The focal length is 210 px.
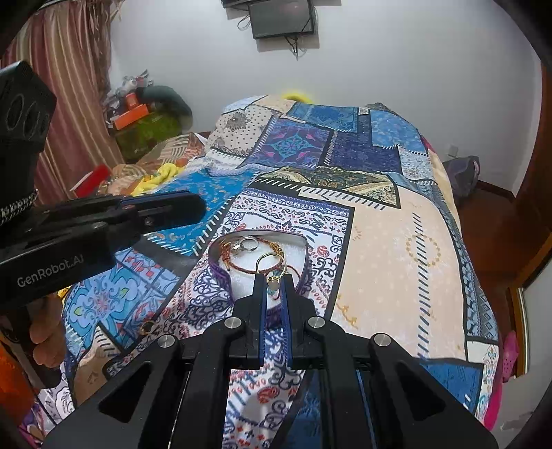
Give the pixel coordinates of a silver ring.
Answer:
(246, 245)

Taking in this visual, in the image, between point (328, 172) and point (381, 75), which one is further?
point (381, 75)

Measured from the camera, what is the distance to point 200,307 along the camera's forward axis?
0.196 metres

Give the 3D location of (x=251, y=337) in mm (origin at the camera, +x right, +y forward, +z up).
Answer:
(-7, 74, -42)

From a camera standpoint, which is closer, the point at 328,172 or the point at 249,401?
the point at 249,401

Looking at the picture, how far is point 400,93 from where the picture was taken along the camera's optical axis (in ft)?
3.239

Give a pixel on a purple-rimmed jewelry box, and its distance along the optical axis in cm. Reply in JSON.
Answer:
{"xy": [220, 272], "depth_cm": 19.6}

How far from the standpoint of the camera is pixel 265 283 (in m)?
0.114

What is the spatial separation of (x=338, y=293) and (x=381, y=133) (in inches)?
23.56

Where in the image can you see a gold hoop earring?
(269, 264)

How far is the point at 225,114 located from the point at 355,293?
72.7 cm

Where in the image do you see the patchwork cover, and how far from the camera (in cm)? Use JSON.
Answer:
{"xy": [397, 249], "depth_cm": 23.3}

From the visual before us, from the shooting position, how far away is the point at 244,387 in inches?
5.34

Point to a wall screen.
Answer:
[283,16]

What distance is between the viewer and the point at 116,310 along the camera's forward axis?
0.201 metres

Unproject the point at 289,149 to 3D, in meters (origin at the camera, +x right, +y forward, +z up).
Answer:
(0.057, 0.556, 0.217)

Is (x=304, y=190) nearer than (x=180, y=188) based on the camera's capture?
Yes

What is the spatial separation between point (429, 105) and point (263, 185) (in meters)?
1.451

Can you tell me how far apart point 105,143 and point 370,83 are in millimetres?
2133

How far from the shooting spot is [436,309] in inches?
6.48

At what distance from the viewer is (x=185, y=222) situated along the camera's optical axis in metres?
0.116

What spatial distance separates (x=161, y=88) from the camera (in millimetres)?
1270
